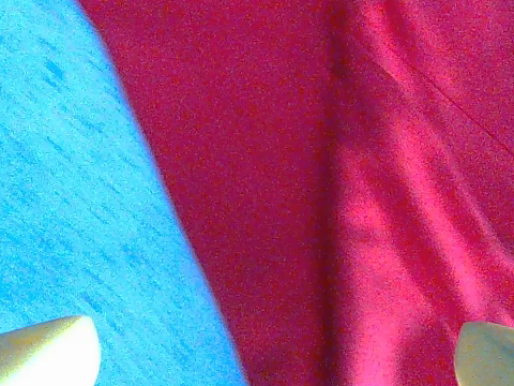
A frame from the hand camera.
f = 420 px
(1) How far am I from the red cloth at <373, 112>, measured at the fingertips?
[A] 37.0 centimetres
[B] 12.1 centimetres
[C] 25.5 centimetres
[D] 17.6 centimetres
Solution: [B] 12.1 centimetres
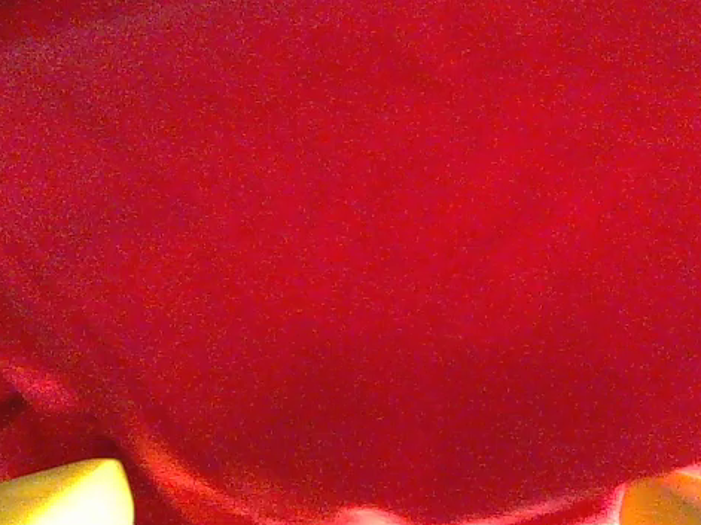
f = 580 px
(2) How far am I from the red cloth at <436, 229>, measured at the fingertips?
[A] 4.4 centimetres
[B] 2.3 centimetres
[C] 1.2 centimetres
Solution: [A] 4.4 centimetres
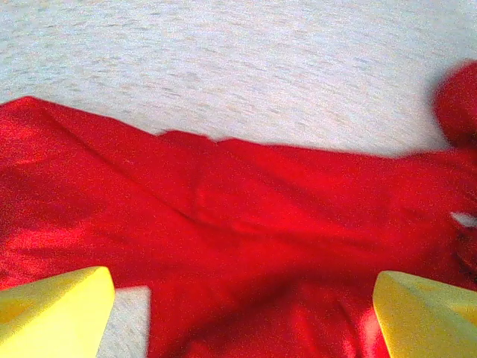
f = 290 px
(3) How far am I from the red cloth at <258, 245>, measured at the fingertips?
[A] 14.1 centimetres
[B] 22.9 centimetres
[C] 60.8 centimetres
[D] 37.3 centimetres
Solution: [A] 14.1 centimetres
